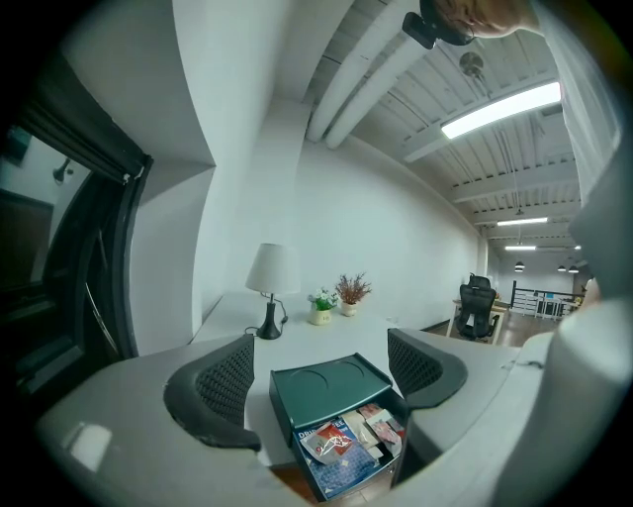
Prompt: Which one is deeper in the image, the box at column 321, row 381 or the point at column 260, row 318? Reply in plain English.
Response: Measured from the camera, the farther of the point at column 260, row 318 and the box at column 321, row 381 is the point at column 260, row 318.

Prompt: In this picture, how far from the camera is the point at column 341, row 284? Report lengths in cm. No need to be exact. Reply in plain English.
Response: Measured from the camera, the point at column 341, row 284 is 93 cm away.

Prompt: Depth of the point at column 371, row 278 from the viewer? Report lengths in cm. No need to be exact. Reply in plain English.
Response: The distance from the camera to the point at column 371, row 278 is 171 cm.

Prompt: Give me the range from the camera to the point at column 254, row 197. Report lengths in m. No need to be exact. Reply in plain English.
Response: Looking through the camera, the point at column 254, row 197 is about 1.02 m away.

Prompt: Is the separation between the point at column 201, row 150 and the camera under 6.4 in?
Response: no

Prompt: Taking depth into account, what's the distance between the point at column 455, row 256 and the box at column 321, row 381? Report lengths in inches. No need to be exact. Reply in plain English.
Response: Between the point at column 455, row 256 and the box at column 321, row 381, the distance is 149 in.

